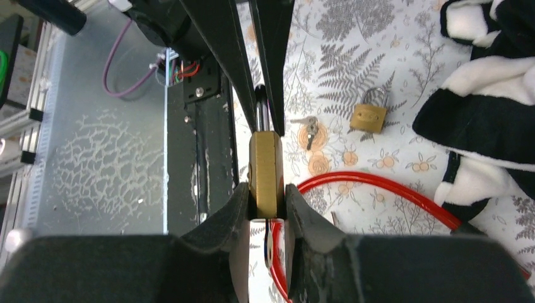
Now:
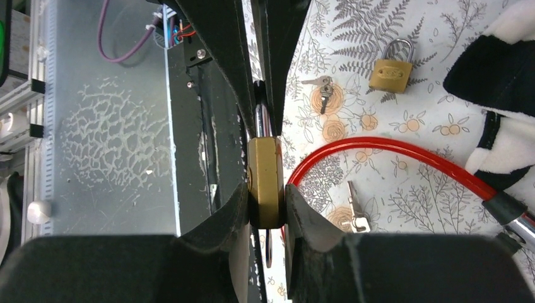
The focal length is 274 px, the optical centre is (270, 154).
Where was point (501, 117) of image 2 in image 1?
[461, 156]
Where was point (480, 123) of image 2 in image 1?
[445, 161]
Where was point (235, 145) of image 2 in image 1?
[226, 176]
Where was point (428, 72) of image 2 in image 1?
[400, 117]
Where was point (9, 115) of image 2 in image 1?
[2, 141]
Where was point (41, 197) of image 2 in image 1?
[22, 225]
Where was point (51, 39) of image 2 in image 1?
[55, 72]
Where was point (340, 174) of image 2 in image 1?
[324, 205]
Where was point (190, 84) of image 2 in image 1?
[187, 119]
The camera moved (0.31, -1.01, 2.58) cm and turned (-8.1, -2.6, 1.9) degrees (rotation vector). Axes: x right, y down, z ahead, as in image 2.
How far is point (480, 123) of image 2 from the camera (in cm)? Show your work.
Match in image 1: (445, 161)
Lens distortion: small
Without the rotation = (445, 161) rotated by (8.1, 2.6, -1.9) degrees = (464, 115)
Shift in x = 464 − 480 = -16 px
Pixels from centre = 464 − 270 = 194 px
Depth = (focal length × move right − pixels from centre × move ahead) ÷ shift = (274 × 0.31 − 194 × 2.58) ÷ (-16) = (84.94 − 500.52) ÷ (-16) = -415.58 ÷ (-16) = 26.0 cm
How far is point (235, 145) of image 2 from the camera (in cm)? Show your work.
Match in image 1: (226, 176)
Lens distortion: small
Without the rotation = (226, 176) rotated by (8.1, 2.6, -1.9) degrees = (239, 138)
Shift in y = 138 − 145 = -7 px, too small to triangulate
Depth ≈ 37.4 cm
